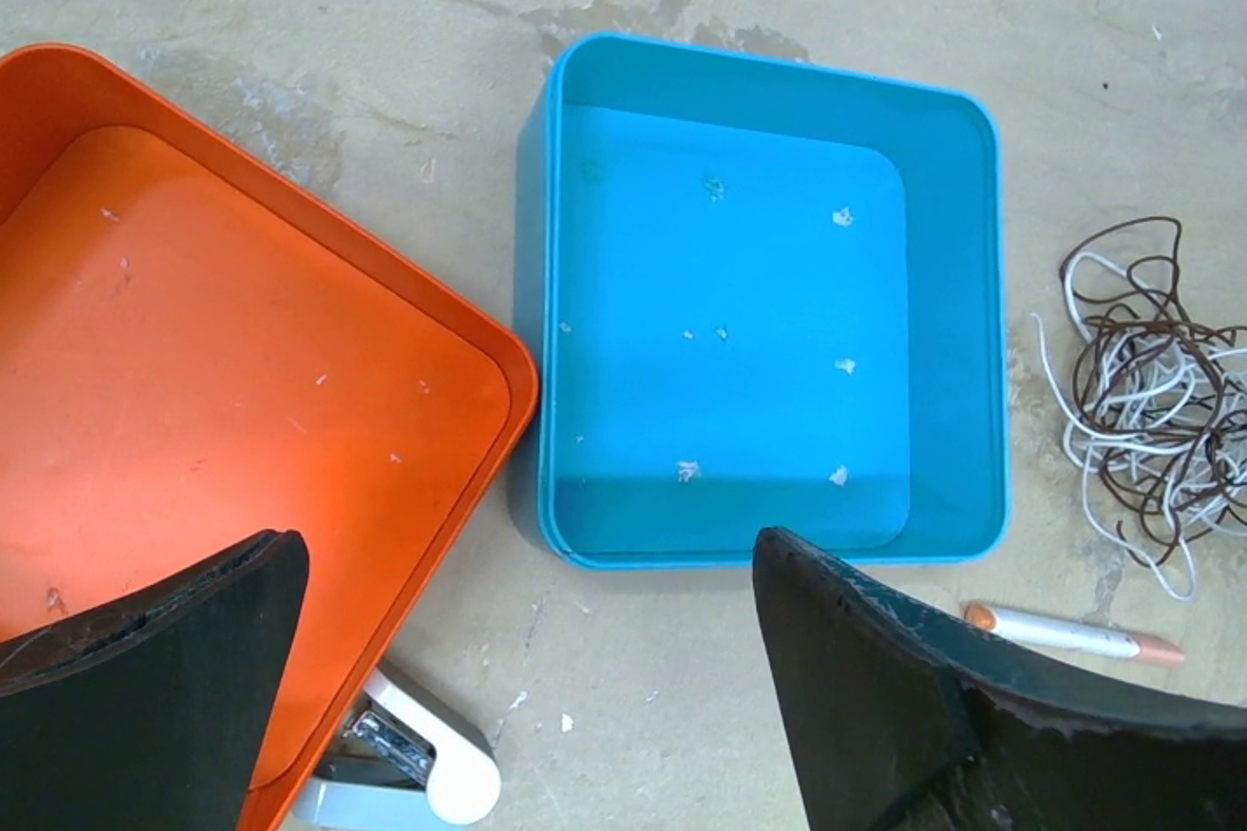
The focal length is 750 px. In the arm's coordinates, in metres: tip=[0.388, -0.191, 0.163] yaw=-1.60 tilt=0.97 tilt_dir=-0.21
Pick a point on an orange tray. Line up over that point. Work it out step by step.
Orange tray: pixel (144, 367)
Going straight down, the gripper lands at: (460, 529)
Gap right in the image ≈ -0.108 m
Gap up in the image ≈ 0.055 m
Image right, in the arm's axes = (cos(yaw), sin(yaw)) = (cos(-1.60), sin(-1.60)) = (-0.029, -1.000)
Image up, in the arm's axes = (-sin(yaw), cos(yaw)) = (1.000, -0.029)
Move = gap right × image right + gap up × image up = -0.108 × (-0.029, -1.000) + 0.055 × (1.000, -0.029) = (0.058, 0.106) m
New position = tip + move = (0.388, -0.191) + (0.058, 0.106) = (0.446, -0.085) m
Length of the move = √(0.058² + 0.106²) = 0.121 m
Lined up before moving (within 0.02 m)? 0.121 ≥ 0.02, so no
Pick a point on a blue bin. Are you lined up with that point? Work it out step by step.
Blue bin: pixel (757, 299)
Going straight down, the gripper lands at: (460, 529)
Gap right in the image ≈ 0.132 m
Gap up in the image ≈ 0.097 m
Image right, in the arm's axes = (cos(yaw), sin(yaw)) = (cos(-1.60), sin(-1.60)) = (-0.029, -1.000)
Image up, in the arm's axes = (-sin(yaw), cos(yaw)) = (1.000, -0.029)
Move = gap right × image right + gap up × image up = 0.132 × (-0.029, -1.000) + 0.097 × (1.000, -0.029) = (0.093, -0.135) m
New position = tip + move = (0.388, -0.191) + (0.093, -0.135) = (0.481, -0.326) m
Length of the move = √(0.093² + (-0.135)²) = 0.164 m
Lined up (within 0.02 m)? 0.164 ≥ 0.02, so no
